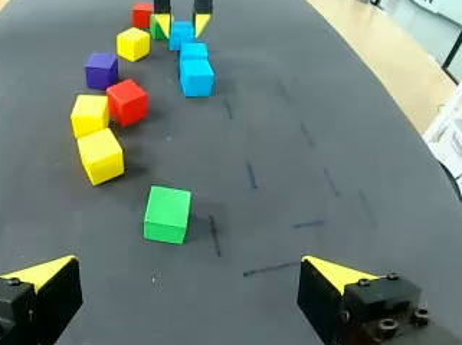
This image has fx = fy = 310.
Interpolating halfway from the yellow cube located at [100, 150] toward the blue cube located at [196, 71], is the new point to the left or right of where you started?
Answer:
Right.
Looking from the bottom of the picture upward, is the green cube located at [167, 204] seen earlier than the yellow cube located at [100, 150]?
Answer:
Yes.
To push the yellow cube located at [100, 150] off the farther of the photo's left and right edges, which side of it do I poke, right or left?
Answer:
Left.
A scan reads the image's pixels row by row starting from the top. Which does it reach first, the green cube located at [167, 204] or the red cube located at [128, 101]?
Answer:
The red cube.
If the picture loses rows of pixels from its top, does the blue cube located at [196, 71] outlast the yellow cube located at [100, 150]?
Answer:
No.
